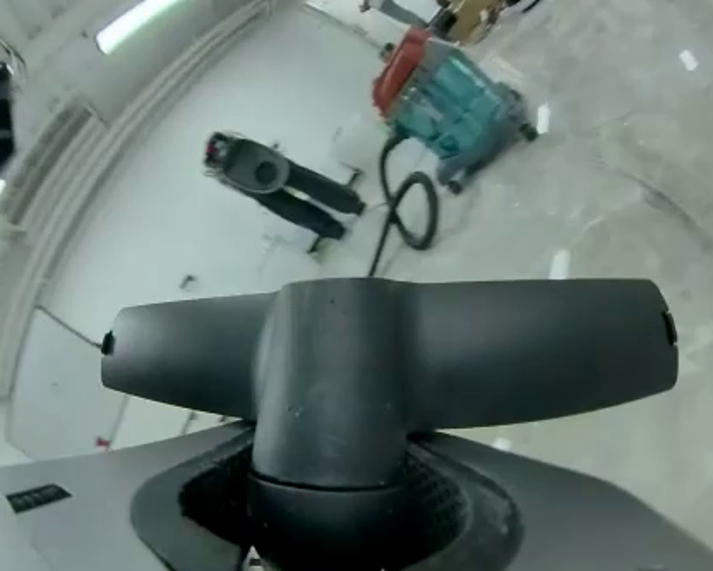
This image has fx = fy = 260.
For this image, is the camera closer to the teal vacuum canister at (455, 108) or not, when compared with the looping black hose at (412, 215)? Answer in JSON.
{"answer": true}

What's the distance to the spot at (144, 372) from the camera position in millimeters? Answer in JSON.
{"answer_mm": 93}

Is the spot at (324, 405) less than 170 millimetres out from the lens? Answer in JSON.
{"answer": true}

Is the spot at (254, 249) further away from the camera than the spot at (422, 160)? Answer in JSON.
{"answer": true}

